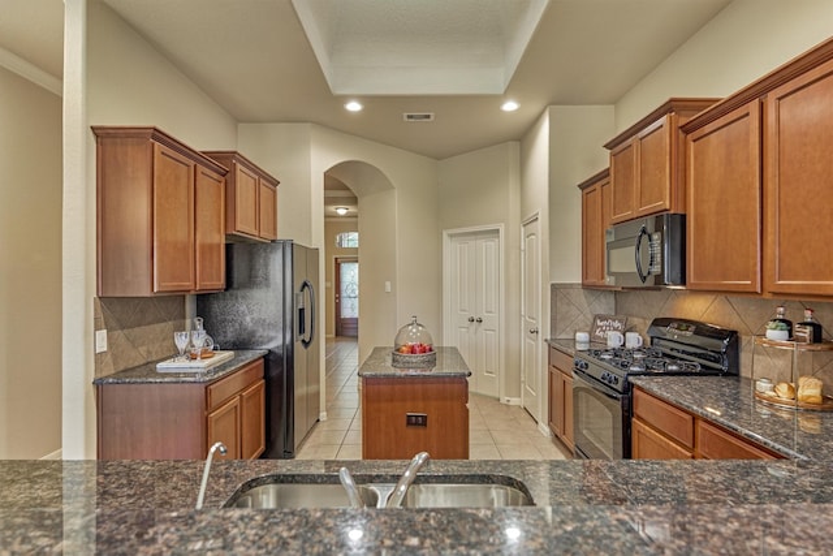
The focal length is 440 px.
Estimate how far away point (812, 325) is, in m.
1.868
